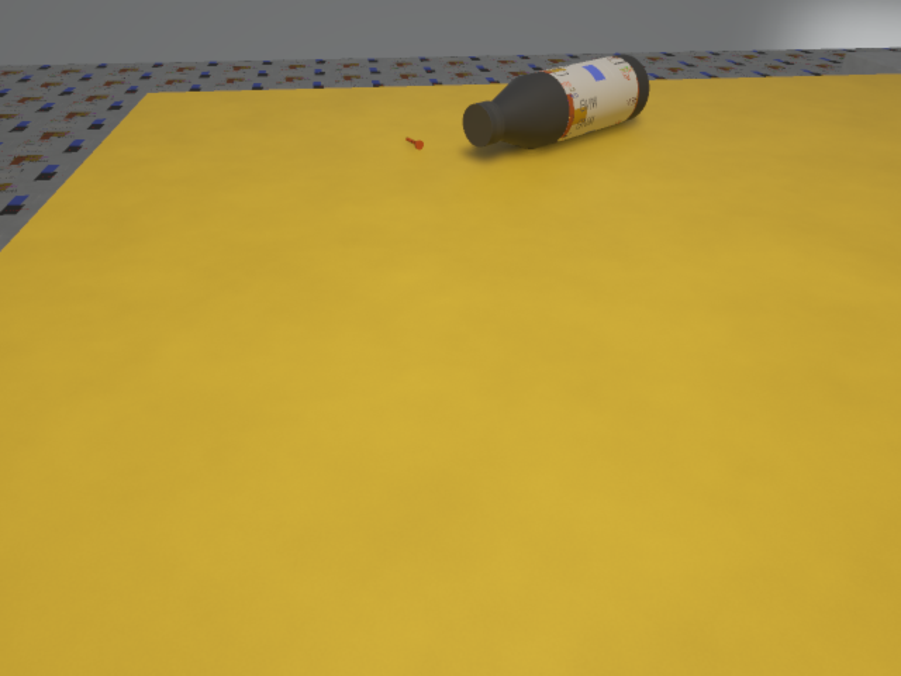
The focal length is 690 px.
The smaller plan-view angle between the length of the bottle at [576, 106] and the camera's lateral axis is 42 deg.
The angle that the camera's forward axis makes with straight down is 57 deg.
